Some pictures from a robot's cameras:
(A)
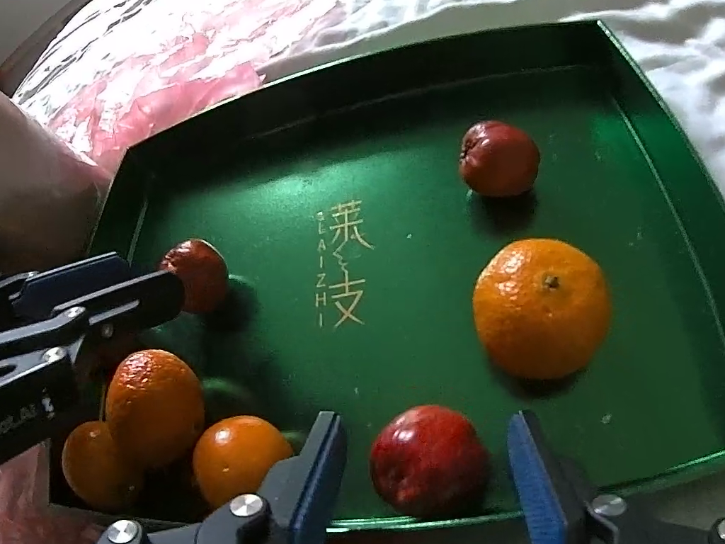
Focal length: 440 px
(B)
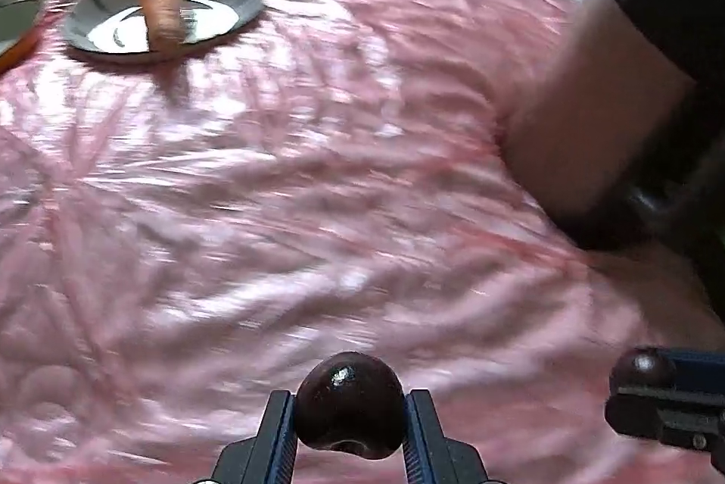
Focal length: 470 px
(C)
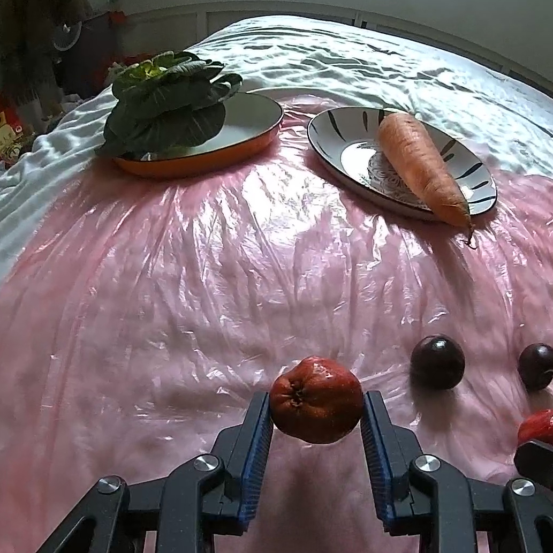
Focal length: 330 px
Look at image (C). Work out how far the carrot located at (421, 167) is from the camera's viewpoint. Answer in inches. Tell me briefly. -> 8.8 inches.
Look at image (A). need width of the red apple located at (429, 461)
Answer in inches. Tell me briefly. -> Around 1.4 inches across.
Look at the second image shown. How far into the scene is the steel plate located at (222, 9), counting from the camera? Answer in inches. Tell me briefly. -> 14.6 inches.
